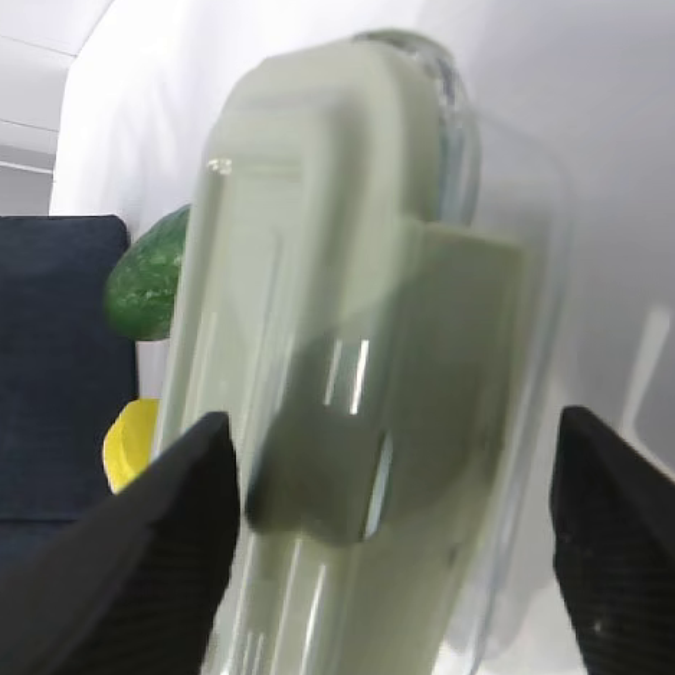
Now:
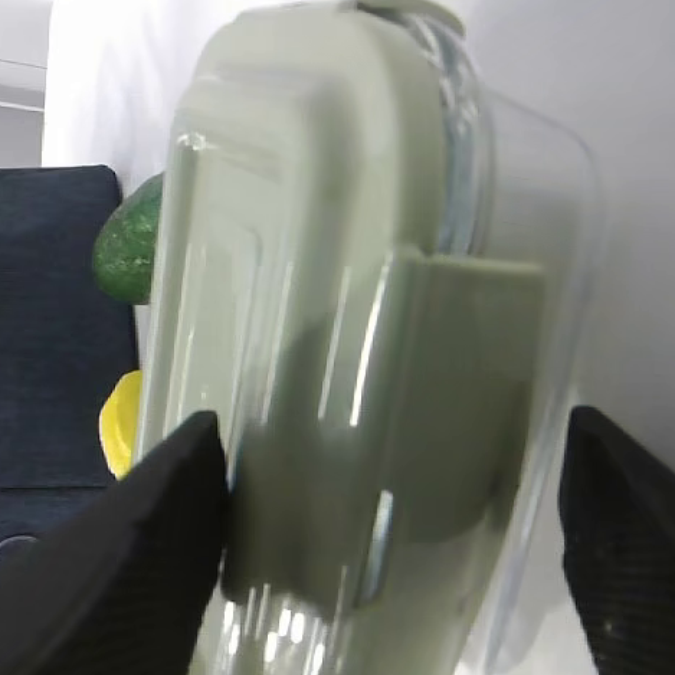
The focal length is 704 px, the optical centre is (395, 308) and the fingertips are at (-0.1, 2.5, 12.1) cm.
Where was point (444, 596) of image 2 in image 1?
[436, 546]
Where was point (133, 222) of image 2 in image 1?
[147, 255]
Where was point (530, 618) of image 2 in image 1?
[517, 603]
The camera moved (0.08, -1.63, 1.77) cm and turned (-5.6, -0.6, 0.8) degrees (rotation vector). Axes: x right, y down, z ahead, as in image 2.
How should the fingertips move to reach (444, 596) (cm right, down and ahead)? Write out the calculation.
Match in image 1: (436, 546)
Lens distortion: small
Corrected for the turn = (436, 546) rotated by (5.6, 0.6, -0.8) degrees = (445, 471)
Disparity in y = 471 − 596 = -125 px
Pixels from centre = 471 − 308 = 163 px
Depth = (focal length × move down − pixels from centre × move ahead) / disparity = (704 × (-1.63) − 163 × 1.77) / (-125) = (-1147.52 − 288.51) / (-125) = -1436.03 / (-125) = 11.5 cm
Right of the camera = (x − centre x) × depth / focal length = (444 − 395) × 11.5 / 704 = 0.8 cm
Down from the camera = (y − centre y) × depth / focal length = (596 − 308) × 11.5 / 704 = 4.7 cm
Offset = (right, down, depth) − fingertips = (0.8, 4.7, 11.5) − (-0.1, 2.5, 12.1) = (0.9, 2.2, -0.6) cm
Between the fingers? maybe
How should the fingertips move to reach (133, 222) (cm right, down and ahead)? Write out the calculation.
Match in image 1: (147, 255)
Lens distortion: small
Corrected for the turn = (147, 255) rotated by (5.6, 0.6, -0.8) degrees = (151, 189)
Disparity in y = 189 − 222 = -33 px
Pixels from centre = 189 − 308 = -119 px
Depth = (focal length × move down − pixels from centre × move ahead) / disparity = (704 × (-1.63) − (-119) × 1.77) / (-33) = (-1147.52 − (-210.63)) / (-33) = -936.89 / (-33) = 28.4 cm
Right of the camera = (x − centre x) × depth / focal length = (133 − 395) × 28.4 / 704 = -10.6 cm
Down from the camera = (y − centre y) × depth / focal length = (222 − 308) × 28.4 / 704 = -3.5 cm
Offset = (right, down, depth) − fingertips = (-10.6, -3.5, 28.4) − (-0.1, 2.5, 12.1) = (-10.5, -6.0, 16.3) cm
Between the fingers? no
